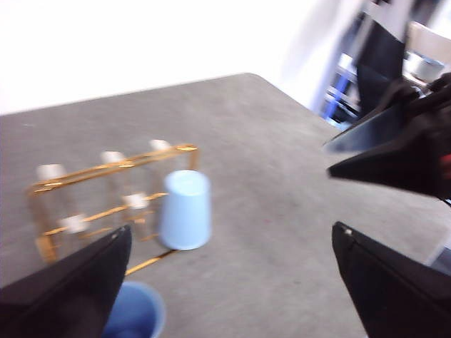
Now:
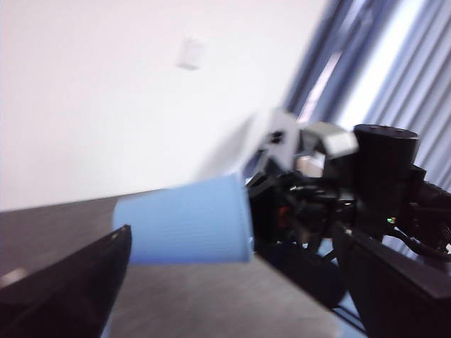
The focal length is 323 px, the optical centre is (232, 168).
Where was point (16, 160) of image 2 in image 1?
[103, 48]
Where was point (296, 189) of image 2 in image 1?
moved
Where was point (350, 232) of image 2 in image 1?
on the gripper
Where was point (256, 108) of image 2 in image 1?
out of view
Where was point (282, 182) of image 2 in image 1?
moved
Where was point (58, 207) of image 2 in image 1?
[151, 97]
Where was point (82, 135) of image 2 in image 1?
[163, 16]
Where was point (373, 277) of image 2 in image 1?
on the gripper
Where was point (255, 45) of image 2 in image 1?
out of view
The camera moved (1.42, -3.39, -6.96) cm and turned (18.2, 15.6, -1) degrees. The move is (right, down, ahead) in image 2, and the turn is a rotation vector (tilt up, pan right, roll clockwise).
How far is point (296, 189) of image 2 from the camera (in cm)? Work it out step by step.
In image 1: it moved, so can't triangulate
Depth ≈ 32.1 cm
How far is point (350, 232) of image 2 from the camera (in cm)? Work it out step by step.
In image 1: it moves with the camera, so can't triangulate
Depth ≈ 11.8 cm
